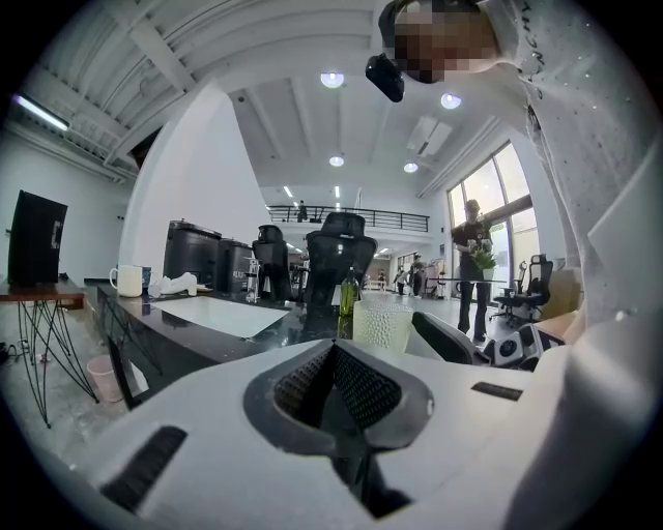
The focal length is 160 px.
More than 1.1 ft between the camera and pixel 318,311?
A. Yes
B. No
A. Yes
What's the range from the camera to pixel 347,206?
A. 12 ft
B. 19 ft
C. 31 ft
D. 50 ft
B. 19 ft
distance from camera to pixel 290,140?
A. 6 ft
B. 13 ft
B. 13 ft
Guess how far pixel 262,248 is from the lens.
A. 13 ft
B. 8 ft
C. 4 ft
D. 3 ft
C. 4 ft
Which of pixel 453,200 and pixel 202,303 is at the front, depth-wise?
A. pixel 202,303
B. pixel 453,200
A. pixel 202,303
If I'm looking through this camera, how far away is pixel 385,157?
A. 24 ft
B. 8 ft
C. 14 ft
C. 14 ft
